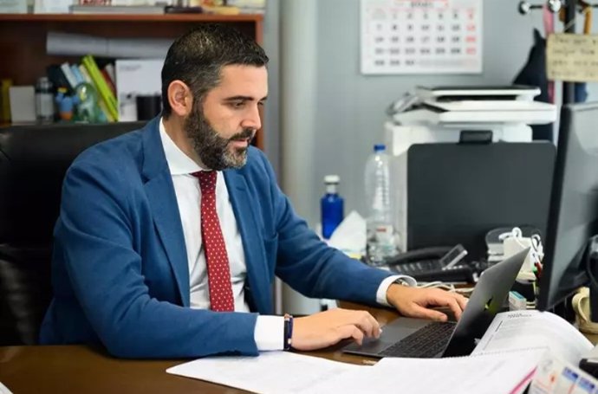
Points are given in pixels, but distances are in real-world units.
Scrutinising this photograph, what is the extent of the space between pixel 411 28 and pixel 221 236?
174 centimetres

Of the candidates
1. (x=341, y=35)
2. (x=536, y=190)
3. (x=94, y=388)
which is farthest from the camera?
(x=341, y=35)

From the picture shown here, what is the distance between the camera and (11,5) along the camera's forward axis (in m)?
3.12

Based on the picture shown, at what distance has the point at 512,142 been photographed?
2.48m

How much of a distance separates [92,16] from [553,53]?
155cm

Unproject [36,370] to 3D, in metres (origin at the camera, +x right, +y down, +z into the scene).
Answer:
(-0.44, 0.29, 1.50)

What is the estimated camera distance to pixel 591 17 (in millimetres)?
3150

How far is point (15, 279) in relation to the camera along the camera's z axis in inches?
77.2

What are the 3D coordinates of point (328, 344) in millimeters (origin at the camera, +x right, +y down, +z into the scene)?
(51, 257, 1571)

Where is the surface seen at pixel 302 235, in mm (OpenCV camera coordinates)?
(7, 88, 2078)

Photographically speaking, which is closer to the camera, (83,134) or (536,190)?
(83,134)

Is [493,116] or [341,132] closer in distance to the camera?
[493,116]

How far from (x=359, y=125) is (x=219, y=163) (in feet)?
5.39

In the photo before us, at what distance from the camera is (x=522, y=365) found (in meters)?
1.34

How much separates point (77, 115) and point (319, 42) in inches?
36.6

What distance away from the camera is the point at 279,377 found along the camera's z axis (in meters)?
1.44

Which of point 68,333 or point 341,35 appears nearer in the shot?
point 68,333

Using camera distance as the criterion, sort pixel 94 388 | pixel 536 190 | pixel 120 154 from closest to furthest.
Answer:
1. pixel 94 388
2. pixel 120 154
3. pixel 536 190

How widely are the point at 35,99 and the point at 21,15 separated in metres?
0.32

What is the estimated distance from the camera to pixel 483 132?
2475 millimetres

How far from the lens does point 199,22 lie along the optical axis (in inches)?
129

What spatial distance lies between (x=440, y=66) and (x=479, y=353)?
6.84 ft

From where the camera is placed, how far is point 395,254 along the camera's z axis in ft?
8.14
